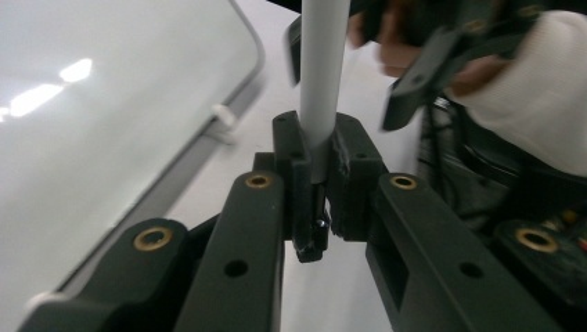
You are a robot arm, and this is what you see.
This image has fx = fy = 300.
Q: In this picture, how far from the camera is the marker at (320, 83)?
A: 3.5 inches.
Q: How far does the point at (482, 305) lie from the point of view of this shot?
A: 1.7 inches.
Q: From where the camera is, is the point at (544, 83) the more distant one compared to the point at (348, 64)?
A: No.
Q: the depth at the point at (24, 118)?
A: 6.3 inches.
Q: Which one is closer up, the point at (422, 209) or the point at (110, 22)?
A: The point at (422, 209).
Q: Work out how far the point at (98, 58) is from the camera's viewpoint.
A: 7.7 inches.
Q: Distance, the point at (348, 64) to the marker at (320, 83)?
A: 14.2 inches.
